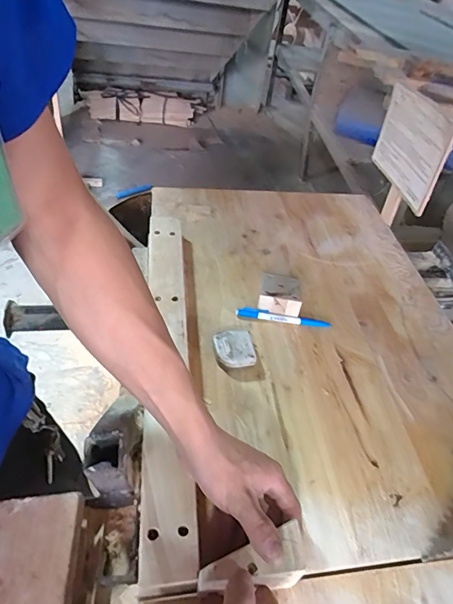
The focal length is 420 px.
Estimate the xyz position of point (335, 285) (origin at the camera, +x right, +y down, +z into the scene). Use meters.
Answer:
(0.180, -0.028, 0.680)

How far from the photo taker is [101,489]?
0.39 metres

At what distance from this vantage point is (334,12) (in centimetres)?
200.5

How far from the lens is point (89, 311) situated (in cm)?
35.0

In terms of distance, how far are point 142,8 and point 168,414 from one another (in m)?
2.06

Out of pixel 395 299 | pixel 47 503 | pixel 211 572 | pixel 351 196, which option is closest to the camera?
pixel 211 572

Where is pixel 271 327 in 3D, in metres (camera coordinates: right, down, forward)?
(0.064, 0.037, 0.599)

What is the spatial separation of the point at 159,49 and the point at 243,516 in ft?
7.57

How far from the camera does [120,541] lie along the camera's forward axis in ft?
1.33

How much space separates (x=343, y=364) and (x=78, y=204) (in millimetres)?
394

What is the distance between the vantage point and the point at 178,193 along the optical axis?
81.7cm

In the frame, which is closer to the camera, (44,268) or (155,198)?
(44,268)

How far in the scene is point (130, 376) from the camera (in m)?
0.36

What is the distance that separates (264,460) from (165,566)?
4.60 inches

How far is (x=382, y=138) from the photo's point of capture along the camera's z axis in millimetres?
840

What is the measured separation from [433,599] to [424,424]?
184mm

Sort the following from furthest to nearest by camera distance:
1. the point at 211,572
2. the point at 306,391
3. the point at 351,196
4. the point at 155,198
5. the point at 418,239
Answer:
the point at 418,239
the point at 351,196
the point at 155,198
the point at 306,391
the point at 211,572

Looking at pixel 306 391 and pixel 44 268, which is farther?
pixel 306 391

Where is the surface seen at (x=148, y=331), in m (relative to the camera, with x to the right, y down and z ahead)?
(-0.067, 0.025, 0.360)

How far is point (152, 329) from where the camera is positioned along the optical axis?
363mm

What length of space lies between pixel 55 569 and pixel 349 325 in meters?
0.46

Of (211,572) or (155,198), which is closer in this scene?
(211,572)

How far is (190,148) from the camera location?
8.836ft
